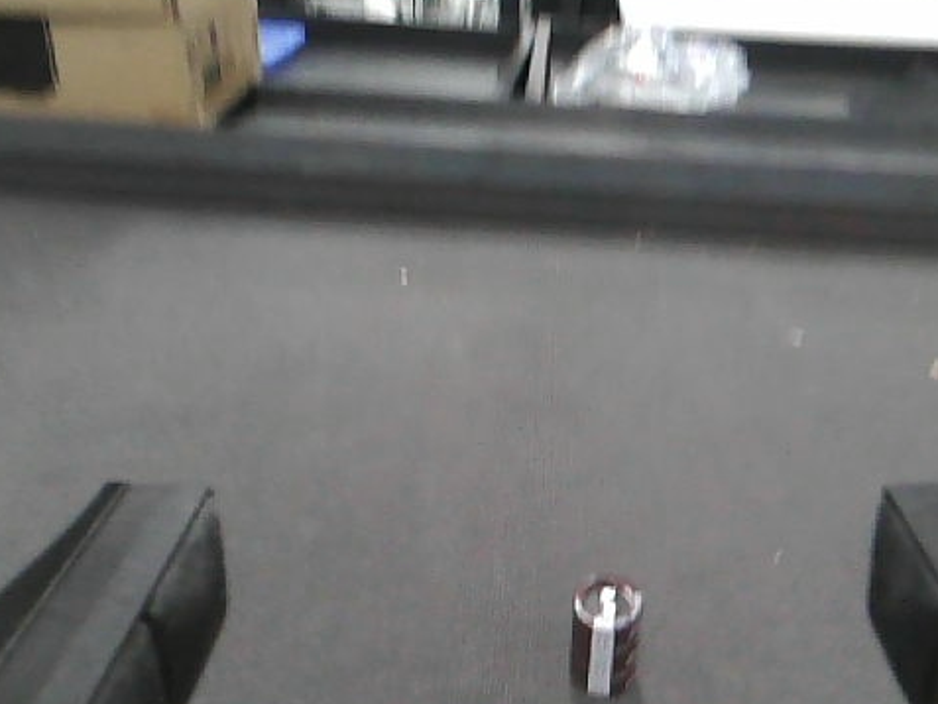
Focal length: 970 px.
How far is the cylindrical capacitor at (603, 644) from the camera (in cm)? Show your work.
True span ≈ 5.0 cm
Edge pixels: (599, 694), (610, 577)
Span in the image = √((610 - 599)² + (694 - 577)²) = 118 px
Distance from the camera = focal length · true span / span in the image = 970 · 5.0 / 118 = 41.1 cm
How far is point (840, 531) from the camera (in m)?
0.53
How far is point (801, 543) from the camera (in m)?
0.52
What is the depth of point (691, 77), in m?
1.55
